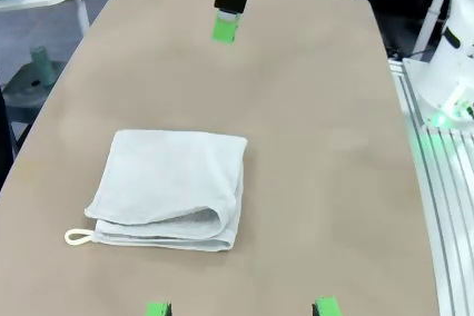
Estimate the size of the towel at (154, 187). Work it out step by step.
True size ≈ 19.1 cm
Endpoints: (100, 184), (242, 194)
Size in pixels = √((242 − 100)² + (194 − 184)²) = 142 px
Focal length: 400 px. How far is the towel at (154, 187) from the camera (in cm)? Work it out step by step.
Distance = focal length × true size ÷ size in pixels = 400 × 19.1 ÷ 142 = 53.8 cm
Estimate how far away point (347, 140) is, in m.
0.58
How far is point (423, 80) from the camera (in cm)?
84.2
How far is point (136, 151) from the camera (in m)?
0.55
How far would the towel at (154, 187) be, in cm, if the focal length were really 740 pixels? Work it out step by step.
Distance = focal length × true size ÷ size in pixels = 740 × 19.1 ÷ 142 = 99.5 cm
